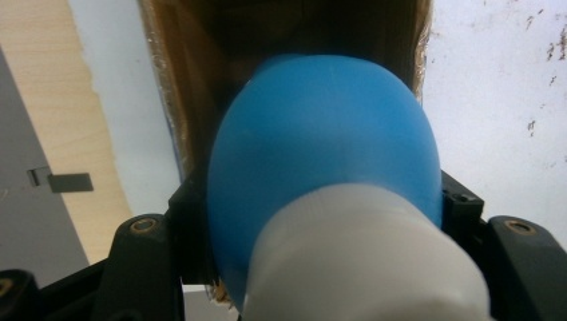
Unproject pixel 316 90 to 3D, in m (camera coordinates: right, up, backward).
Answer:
(0.009, 0.020, -0.084)

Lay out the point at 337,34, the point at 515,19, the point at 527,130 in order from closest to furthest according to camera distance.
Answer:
the point at 337,34
the point at 515,19
the point at 527,130

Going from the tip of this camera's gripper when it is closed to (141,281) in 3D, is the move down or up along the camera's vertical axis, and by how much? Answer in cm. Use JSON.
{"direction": "down", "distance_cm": 2.0}

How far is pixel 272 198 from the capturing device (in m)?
0.080

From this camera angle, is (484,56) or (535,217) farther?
(535,217)

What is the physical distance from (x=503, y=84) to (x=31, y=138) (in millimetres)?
474

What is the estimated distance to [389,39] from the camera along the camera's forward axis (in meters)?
0.124

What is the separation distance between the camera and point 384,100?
0.086 metres

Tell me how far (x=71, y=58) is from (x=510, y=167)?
1.475ft

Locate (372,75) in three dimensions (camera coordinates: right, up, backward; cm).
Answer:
(2.8, 2.6, -9.0)

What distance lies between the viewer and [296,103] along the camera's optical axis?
0.083m

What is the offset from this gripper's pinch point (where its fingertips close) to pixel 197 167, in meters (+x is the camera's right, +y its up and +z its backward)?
(-0.044, 0.005, -0.002)

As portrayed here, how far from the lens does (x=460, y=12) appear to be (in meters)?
0.251

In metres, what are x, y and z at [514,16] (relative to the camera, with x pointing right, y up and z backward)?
(0.202, 0.126, -0.253)

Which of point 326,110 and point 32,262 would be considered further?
point 32,262

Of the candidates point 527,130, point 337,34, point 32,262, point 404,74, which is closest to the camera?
point 404,74

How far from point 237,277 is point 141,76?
24.5cm

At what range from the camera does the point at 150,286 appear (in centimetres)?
6.4

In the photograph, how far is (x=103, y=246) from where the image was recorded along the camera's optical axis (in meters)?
0.343

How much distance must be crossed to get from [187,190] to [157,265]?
0.030 m

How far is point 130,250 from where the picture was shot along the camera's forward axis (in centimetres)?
7.4

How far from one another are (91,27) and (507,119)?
397mm

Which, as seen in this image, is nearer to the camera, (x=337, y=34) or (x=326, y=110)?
(x=326, y=110)

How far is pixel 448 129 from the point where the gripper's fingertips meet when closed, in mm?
233

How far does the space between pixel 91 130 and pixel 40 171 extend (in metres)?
0.083

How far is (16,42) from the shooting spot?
26.7 cm

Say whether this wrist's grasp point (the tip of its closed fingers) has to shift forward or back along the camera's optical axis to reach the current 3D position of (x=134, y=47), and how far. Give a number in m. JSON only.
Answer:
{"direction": "forward", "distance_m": 0.146}
